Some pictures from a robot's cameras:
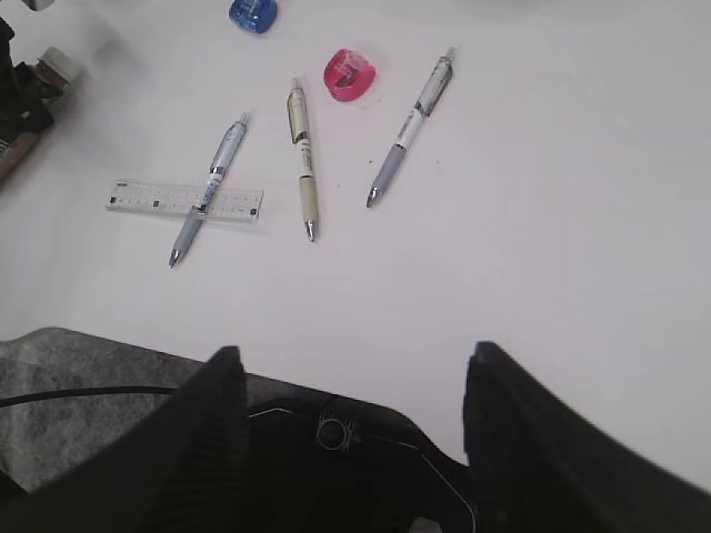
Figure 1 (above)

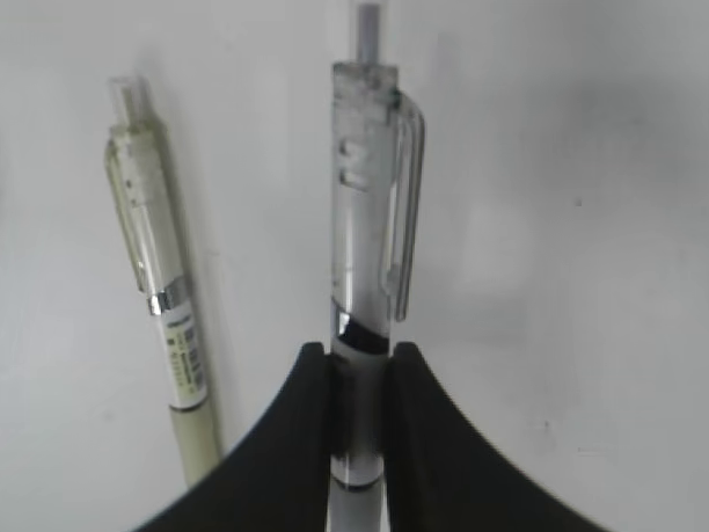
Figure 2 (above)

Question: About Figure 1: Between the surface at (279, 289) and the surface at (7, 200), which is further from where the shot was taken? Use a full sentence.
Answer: Of the surface at (7, 200) and the surface at (279, 289), the one sitting further away is the surface at (7, 200).

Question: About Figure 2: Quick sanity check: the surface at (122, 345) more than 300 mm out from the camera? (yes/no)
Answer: no

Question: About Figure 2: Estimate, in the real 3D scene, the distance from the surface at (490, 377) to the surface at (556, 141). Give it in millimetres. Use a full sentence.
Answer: The surface at (490, 377) and the surface at (556, 141) sit about 70 mm from each other.

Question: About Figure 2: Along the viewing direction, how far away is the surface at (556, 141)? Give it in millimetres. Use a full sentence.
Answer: Relative to the camera, the surface at (556, 141) sits at a depth of 130 mm.

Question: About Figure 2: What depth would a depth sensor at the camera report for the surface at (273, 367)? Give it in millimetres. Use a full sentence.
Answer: The camera is separated from the surface at (273, 367) by 178 mm.

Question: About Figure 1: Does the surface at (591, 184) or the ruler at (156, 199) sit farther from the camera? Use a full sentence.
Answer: Between the ruler at (156, 199) and the surface at (591, 184), the one that lies farther from the camera is the ruler at (156, 199).

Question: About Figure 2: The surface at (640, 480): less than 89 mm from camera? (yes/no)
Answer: no

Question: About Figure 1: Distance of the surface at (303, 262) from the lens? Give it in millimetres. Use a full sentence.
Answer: From the lens, the surface at (303, 262) is about 442 mm away.

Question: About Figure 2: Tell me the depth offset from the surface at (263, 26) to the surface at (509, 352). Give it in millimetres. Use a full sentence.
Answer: From the viewpoint, the surface at (509, 352) is farther than the surface at (263, 26) by approximately 31 mm.

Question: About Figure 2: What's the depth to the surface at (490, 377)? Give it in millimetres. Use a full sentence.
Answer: By my estimate, the surface at (490, 377) is 165 mm from the camera.

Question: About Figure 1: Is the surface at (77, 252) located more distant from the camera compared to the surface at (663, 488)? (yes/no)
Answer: yes

